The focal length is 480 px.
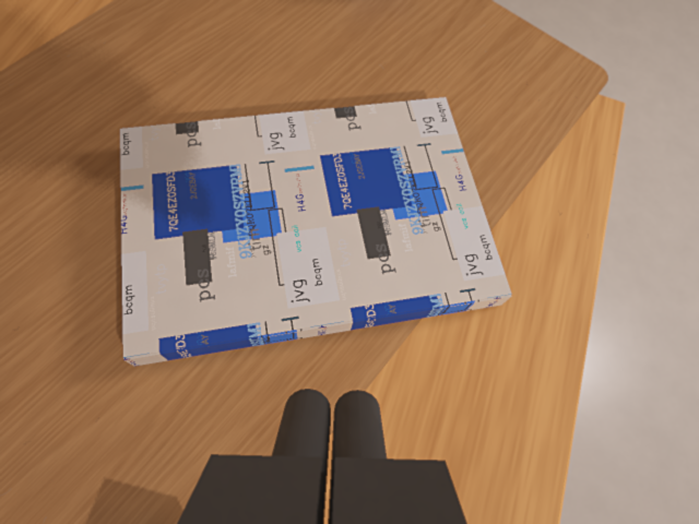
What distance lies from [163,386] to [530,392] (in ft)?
0.681

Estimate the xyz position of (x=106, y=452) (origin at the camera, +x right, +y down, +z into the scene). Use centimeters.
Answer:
(-12.5, 9.8, 24.9)

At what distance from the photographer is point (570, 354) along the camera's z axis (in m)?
0.291

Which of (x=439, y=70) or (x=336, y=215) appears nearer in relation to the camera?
(x=336, y=215)

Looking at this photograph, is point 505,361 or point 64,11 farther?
point 64,11

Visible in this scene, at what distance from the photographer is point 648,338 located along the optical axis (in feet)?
4.048

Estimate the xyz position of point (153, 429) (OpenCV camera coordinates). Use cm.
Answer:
(-10.4, 8.9, 25.5)

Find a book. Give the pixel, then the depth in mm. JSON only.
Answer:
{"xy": [298, 227], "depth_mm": 289}

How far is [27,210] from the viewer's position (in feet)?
0.978

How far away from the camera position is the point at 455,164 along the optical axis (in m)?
0.317

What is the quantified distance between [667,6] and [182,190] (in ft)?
6.952

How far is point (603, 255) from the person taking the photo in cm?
131.9

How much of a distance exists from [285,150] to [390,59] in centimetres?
12.7

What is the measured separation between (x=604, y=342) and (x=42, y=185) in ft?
4.159

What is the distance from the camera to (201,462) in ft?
0.822

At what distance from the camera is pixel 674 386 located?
3.903ft

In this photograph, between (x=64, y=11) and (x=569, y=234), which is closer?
(x=569, y=234)

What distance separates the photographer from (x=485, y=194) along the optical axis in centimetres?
33.0
